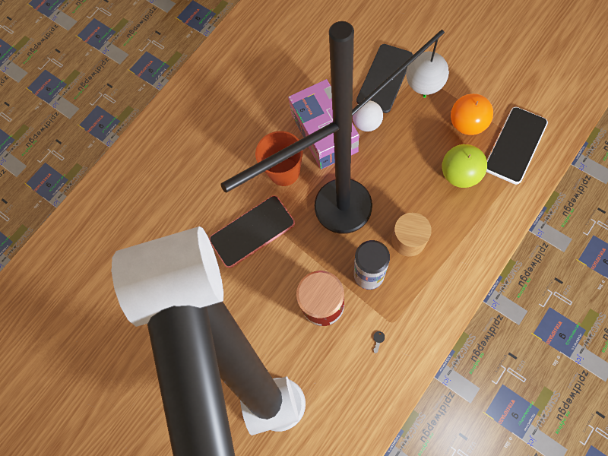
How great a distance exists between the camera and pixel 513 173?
953 millimetres

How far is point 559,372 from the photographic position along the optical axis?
1.546m

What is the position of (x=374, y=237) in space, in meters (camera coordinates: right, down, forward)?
(0.126, 0.017, 0.945)

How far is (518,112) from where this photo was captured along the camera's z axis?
98.9 centimetres

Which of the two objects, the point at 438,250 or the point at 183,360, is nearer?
the point at 183,360

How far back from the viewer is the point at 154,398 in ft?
2.916

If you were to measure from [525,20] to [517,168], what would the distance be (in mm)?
331

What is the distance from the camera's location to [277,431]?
82.9 centimetres

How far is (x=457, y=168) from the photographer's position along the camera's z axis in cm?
90.5

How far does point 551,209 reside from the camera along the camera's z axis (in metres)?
1.696

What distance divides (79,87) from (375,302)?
1.580 m

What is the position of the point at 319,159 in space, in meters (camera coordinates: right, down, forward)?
(0.028, -0.124, 0.948)

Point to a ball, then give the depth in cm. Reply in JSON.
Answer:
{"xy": [368, 117], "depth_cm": 96.0}

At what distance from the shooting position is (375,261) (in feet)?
2.606

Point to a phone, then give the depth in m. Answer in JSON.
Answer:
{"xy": [516, 145], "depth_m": 0.969}

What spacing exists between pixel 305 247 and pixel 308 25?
1.568 ft

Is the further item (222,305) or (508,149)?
(508,149)

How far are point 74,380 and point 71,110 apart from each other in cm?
133.2

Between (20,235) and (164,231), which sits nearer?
(164,231)
